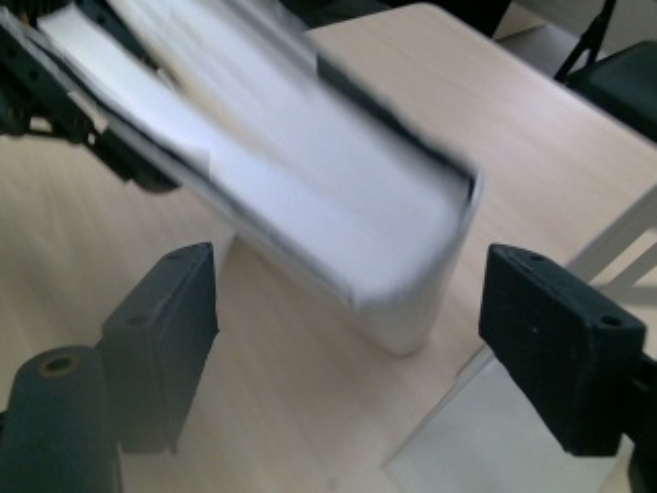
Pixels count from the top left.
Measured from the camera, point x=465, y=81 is 48.6 centimetres away.
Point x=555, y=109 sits 47.1 centimetres from the camera.
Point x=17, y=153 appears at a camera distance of 35.5 centimetres.
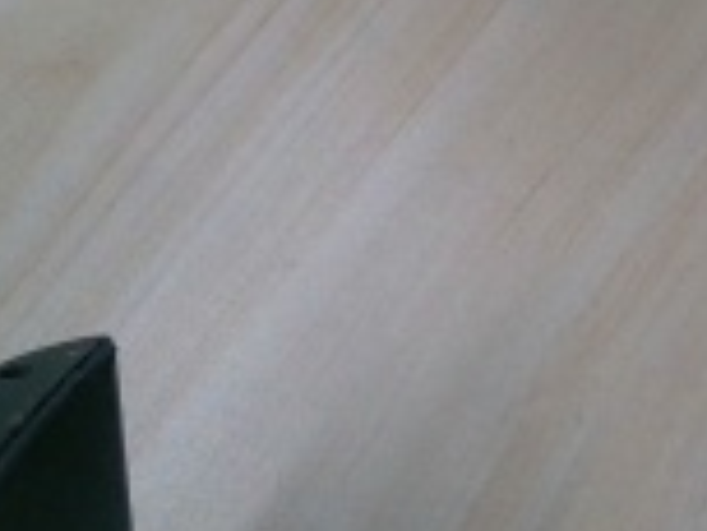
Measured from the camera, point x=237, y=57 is 17.8 centimetres away.
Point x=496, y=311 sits 15.9 centimetres from the camera.
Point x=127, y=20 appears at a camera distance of 18.0 centimetres.
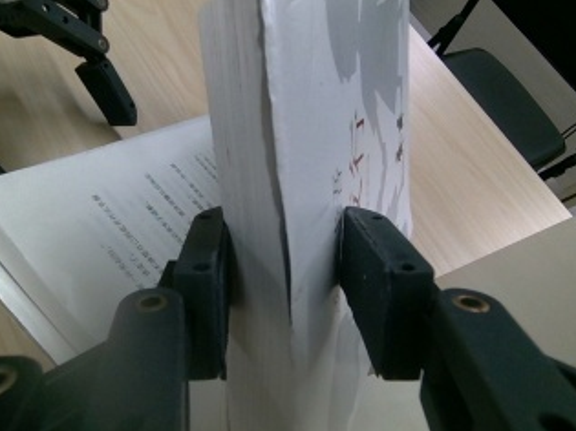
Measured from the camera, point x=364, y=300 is 8.8 centimetres away.
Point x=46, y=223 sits 14.8 centimetres from the camera.
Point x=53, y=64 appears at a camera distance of 24.3 centimetres.
